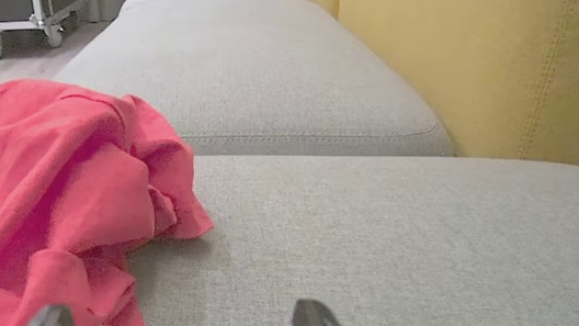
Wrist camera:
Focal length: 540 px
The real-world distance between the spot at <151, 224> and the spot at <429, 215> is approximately 19 centimeters.
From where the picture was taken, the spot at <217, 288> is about 27 centimeters away.
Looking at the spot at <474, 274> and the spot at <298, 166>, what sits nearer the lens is the spot at <474, 274>.
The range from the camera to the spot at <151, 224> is 25 centimeters.
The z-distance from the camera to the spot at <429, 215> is 37 centimeters.
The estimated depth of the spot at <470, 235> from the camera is 35 centimeters.
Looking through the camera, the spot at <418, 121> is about 70 centimeters away.
